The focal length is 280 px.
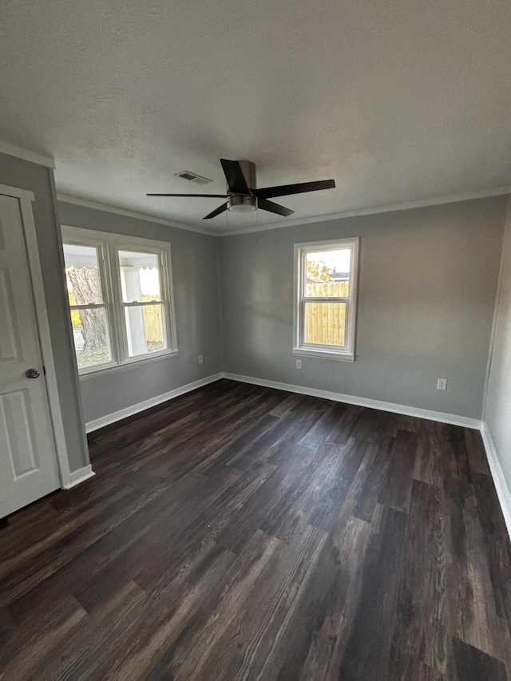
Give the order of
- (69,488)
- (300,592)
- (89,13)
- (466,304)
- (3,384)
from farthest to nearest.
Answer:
(466,304) → (69,488) → (3,384) → (300,592) → (89,13)

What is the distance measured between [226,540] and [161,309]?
116 inches

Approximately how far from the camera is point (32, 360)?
203cm

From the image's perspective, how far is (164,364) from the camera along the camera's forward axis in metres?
3.94

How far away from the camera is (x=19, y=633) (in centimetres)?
128

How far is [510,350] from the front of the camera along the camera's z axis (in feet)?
7.15

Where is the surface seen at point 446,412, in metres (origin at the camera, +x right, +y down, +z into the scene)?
(2.17, 0.82, 3.18)

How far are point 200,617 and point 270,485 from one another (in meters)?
1.00

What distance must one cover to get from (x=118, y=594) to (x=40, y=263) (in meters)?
2.13

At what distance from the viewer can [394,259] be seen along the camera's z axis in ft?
10.7

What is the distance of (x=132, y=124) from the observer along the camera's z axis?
5.34 ft

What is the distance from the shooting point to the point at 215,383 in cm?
468

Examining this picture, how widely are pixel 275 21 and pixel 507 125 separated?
155cm

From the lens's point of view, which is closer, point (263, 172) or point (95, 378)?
point (263, 172)

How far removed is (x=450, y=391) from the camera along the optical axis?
123 inches

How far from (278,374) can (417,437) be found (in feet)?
6.70

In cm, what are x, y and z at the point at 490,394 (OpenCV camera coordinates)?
(233, 54, 277)

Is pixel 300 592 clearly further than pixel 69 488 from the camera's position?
No

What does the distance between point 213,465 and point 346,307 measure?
251cm

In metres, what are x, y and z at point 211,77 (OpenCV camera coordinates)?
(-0.20, -1.20, 1.28)

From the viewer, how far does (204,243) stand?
14.4 ft

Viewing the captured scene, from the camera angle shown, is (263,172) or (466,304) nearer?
(263,172)

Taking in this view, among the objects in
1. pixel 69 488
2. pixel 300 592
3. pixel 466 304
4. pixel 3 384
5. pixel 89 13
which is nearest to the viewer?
pixel 89 13
